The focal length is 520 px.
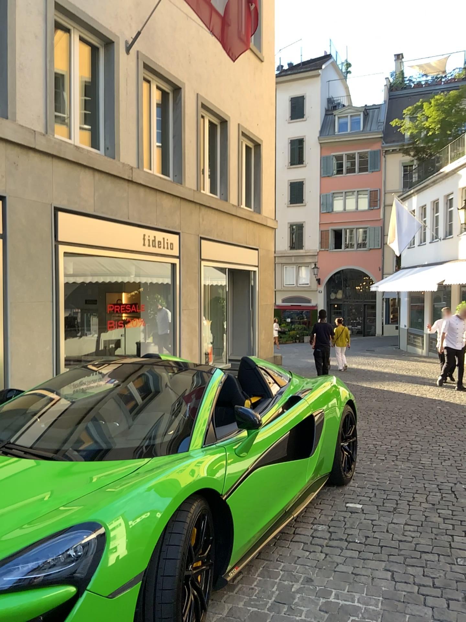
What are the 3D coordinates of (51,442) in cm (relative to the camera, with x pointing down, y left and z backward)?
(66, 87, -248)

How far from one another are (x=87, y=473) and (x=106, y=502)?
0.85 feet

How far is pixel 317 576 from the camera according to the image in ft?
9.23

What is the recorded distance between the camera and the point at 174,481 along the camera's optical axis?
2145 mm

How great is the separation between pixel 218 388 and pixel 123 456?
72cm

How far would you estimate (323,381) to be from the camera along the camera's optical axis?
14.0ft

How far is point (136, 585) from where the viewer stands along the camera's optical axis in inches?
73.7

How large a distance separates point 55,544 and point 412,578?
197 centimetres

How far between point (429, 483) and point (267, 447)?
2.18 m

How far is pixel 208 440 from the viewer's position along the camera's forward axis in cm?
266

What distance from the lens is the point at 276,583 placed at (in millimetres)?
2744

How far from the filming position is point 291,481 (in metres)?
3.29

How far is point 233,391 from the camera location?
2.90m

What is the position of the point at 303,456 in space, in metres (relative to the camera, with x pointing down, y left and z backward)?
(1.05, -0.49, -3.58)

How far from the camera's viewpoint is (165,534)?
6.72ft

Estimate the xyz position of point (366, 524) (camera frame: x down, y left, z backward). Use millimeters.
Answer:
(1499, -914, -3518)
